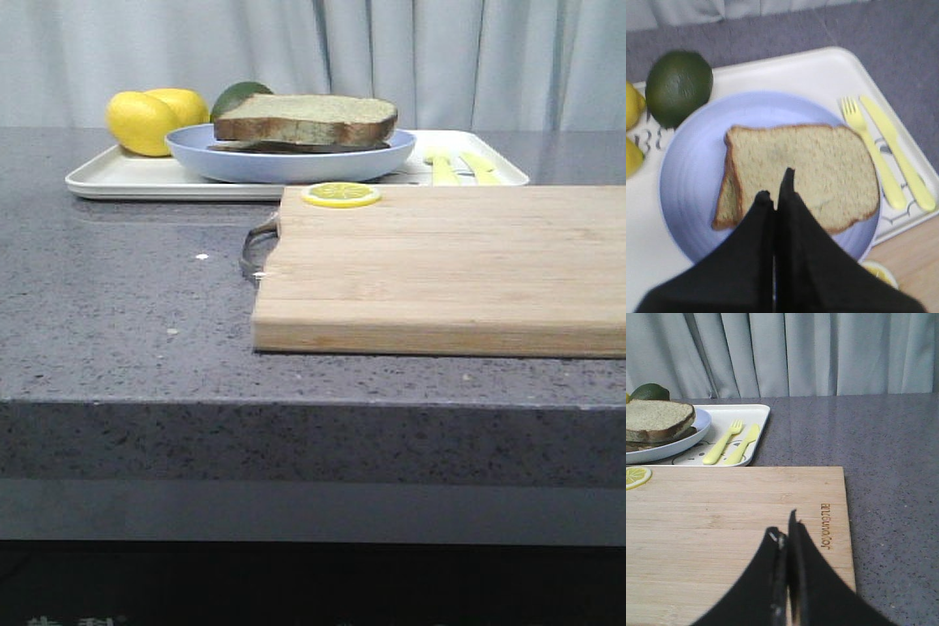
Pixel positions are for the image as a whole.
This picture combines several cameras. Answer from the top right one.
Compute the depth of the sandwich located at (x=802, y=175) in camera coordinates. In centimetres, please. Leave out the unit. 29.4
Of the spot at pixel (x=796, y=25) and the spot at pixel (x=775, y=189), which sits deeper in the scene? spot at pixel (x=796, y=25)
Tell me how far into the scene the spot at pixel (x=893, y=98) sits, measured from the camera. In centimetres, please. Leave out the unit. 45.3
